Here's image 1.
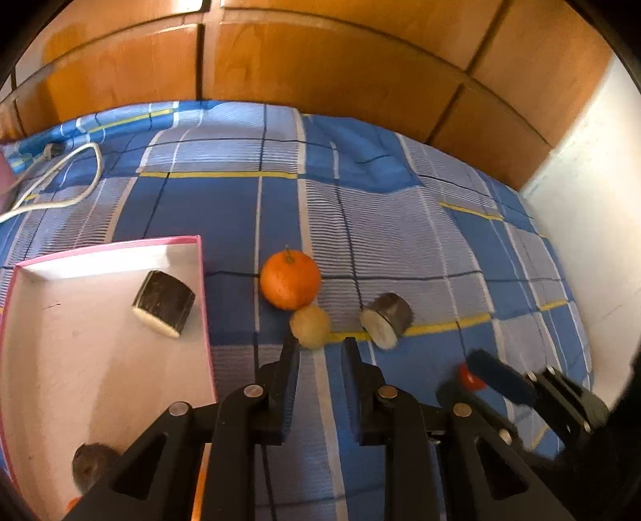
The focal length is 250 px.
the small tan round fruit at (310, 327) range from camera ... 14.2 cm
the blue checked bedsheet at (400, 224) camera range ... 23.3 cm
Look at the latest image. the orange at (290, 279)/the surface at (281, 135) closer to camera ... The orange at (290, 279)
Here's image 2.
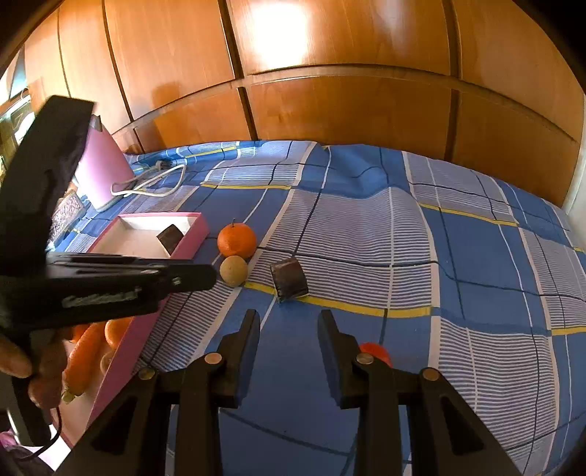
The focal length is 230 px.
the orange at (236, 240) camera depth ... 20.6 cm
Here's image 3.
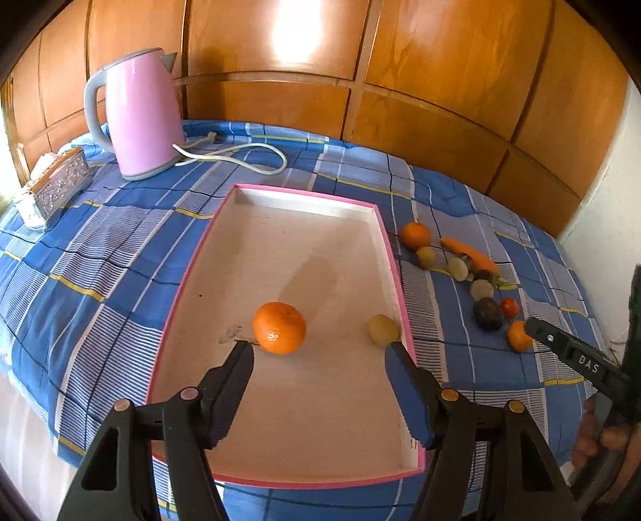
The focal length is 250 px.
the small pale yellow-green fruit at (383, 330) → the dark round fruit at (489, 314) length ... 14.7 cm
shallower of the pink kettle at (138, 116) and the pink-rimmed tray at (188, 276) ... The pink-rimmed tray
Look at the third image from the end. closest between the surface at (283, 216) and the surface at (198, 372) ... The surface at (198, 372)
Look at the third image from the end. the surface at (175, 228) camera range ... 17.1 cm
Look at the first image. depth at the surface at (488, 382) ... 11.9 cm
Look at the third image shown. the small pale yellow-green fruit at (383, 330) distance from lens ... 19.3 cm
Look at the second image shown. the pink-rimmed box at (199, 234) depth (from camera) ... 24.4 cm
